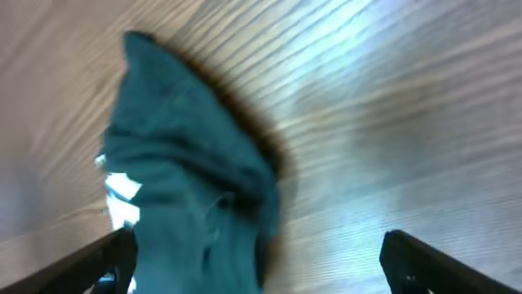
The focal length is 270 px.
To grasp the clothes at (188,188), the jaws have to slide left.
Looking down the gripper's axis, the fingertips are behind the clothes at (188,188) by 118 mm.
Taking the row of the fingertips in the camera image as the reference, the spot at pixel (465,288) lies below it.
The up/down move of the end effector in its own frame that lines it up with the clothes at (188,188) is 56 mm down.
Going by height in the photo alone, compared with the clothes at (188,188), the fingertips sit lower.
